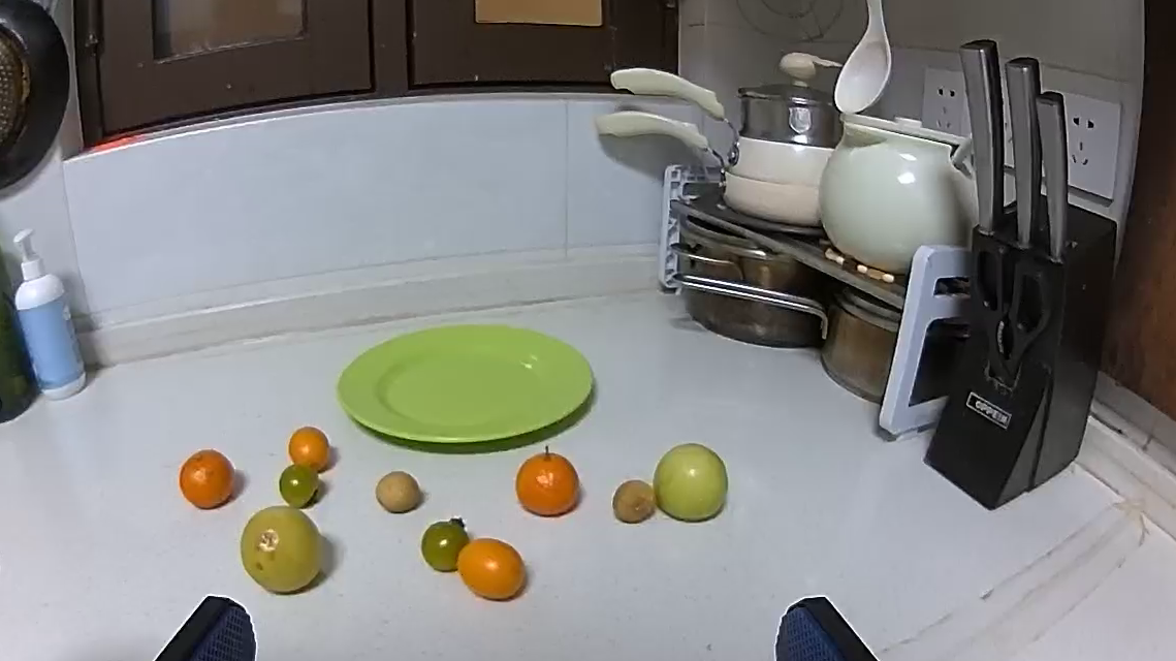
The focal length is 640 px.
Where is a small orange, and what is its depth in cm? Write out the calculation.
Pixel: (493, 569)
Edges: (457, 569), (525, 569)
Span in the image = 525 − 457 = 68 px
Physical span ≈ 3.7 cm
Depth = focal length × physical span ÷ span in the image = 640 × 3.7 ÷ 68 = 34.8 cm
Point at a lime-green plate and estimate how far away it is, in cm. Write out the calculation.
Pixel: (446, 383)
Edges: (339, 385), (592, 385)
Span in the image = 592 − 339 = 253 px
Physical span ≈ 21.7 cm
Depth = focal length × physical span ÷ span in the image = 640 × 21.7 ÷ 253 = 54.9 cm
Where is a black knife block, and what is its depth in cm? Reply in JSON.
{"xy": [1014, 415], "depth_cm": 36.0}
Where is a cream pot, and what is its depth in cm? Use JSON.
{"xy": [899, 192], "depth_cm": 41.8}
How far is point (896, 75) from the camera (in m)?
0.562
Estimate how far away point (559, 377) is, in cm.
55.7
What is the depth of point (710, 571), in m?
0.357
